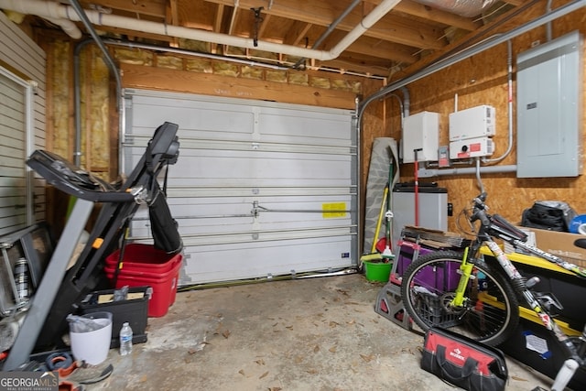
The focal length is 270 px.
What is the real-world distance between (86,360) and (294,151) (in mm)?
3112

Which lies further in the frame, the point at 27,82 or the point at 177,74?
the point at 177,74

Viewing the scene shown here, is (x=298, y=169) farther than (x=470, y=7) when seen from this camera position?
Yes

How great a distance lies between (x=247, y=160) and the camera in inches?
147

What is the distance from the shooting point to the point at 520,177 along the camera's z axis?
8.59 ft

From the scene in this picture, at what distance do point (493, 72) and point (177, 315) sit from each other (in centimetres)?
421

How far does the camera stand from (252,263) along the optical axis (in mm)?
3775

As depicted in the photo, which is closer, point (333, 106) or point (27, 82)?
point (27, 82)

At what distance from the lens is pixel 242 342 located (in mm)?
2271

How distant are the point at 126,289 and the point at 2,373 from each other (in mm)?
812

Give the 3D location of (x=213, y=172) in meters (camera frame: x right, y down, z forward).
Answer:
(-1.06, -0.31, 3.60)

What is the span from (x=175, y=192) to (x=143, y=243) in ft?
2.41

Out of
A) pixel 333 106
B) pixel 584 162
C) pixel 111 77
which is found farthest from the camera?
pixel 333 106

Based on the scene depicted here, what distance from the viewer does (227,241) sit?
12.0 ft

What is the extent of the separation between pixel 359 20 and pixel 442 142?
1.79m

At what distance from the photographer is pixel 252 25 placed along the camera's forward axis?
10.8 ft

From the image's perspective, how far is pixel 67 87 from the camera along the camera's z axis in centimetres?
317

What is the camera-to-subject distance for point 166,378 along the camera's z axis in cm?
184

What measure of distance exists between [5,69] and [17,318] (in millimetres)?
2136

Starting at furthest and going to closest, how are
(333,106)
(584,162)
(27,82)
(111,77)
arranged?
(333,106) → (111,77) → (27,82) → (584,162)

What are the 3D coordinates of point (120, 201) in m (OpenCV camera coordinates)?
(-1.30, 0.05, 2.02)

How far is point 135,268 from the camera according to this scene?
261 centimetres

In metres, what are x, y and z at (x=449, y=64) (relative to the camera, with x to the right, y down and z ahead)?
(1.67, -1.40, 2.86)
